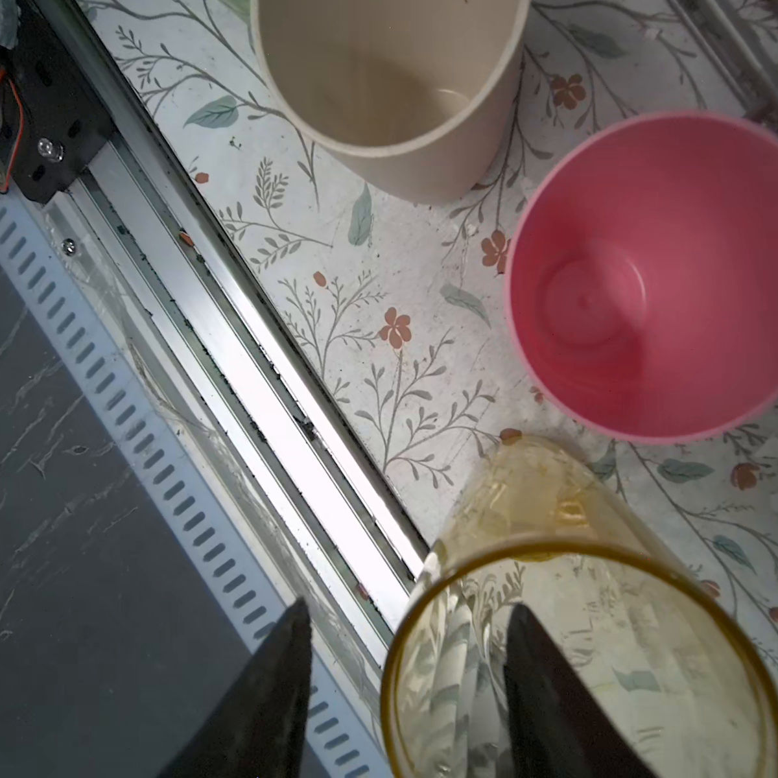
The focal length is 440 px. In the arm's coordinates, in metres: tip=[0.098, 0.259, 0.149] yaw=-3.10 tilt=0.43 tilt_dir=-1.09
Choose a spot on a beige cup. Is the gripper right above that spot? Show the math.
Beige cup: pixel (389, 50)
Spot straight below the gripper: (418, 619)
Offset right in the image ≈ -0.029 m
Offset up in the image ≈ 0.171 m
Image right, in the arm's axes = (cos(yaw), sin(yaw)) = (cos(-3.10), sin(-3.10)) = (-0.999, -0.042)
Image up, in the arm's axes = (-sin(yaw), cos(yaw)) = (0.042, -0.999)
Move = offset right · image right + offset up · image up = -0.029 · (-0.999, -0.042) + 0.171 · (0.042, -0.999) = (0.036, -0.170) m
Goal = tip + move = (0.098, 0.259) + (0.036, -0.170) = (0.134, 0.089) m
Length of the move = √(0.036² + (-0.170)²) = 0.174 m
Lined up (within 0.02 m)? 0.174 ≥ 0.02, so no
